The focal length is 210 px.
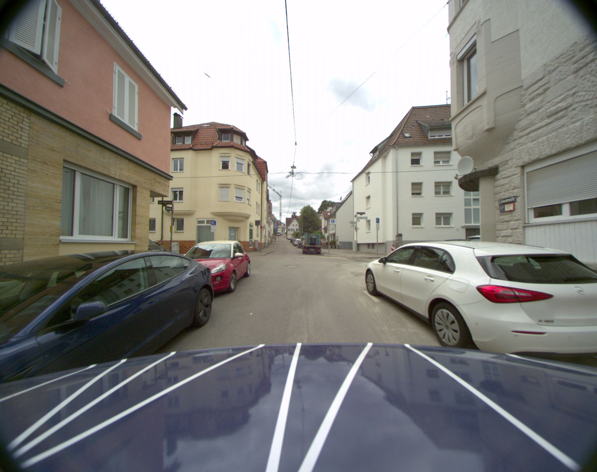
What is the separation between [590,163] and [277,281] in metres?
8.26

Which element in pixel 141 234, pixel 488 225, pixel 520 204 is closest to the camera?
pixel 520 204

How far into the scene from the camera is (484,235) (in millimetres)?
6237

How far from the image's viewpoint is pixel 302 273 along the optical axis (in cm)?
1003

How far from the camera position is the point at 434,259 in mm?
3395

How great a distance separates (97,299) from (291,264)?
938cm

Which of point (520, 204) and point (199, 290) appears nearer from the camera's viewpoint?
point (199, 290)

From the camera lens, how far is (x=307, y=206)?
213 feet

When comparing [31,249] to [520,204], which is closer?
[31,249]

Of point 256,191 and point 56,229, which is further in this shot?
point 256,191

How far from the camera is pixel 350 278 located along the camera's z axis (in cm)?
868

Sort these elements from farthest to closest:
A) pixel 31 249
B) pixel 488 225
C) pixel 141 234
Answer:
pixel 141 234, pixel 488 225, pixel 31 249

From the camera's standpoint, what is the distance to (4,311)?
2.37 m

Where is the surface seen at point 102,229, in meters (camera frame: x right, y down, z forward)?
(-6.09, -0.28, 6.48)

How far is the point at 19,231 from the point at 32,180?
1101 millimetres

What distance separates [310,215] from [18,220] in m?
60.0

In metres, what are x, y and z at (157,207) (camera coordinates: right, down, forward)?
(-7.08, -1.56, 10.43)

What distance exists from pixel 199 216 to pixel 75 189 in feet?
52.4

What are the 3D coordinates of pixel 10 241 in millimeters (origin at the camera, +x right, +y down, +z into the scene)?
(-5731, 59, 4159)

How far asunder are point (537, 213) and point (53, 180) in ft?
37.9

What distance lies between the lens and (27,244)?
4.40 metres

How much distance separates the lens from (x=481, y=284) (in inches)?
99.8

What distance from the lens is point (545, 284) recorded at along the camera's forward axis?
239cm
